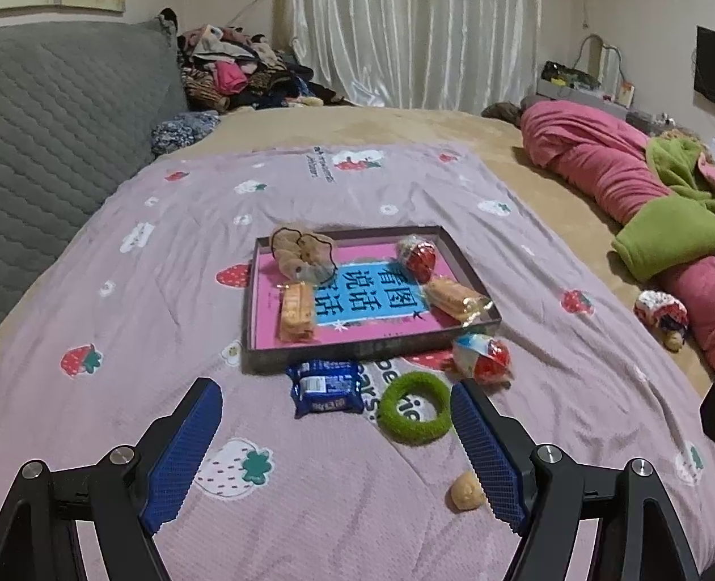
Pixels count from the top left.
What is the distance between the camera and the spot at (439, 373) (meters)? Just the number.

0.375

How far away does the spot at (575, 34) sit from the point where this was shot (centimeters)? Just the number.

215.6

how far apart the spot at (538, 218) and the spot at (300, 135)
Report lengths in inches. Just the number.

32.0

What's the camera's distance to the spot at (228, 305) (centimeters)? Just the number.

44.5

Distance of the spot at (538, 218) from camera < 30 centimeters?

Nope.

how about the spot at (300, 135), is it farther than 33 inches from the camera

Yep.

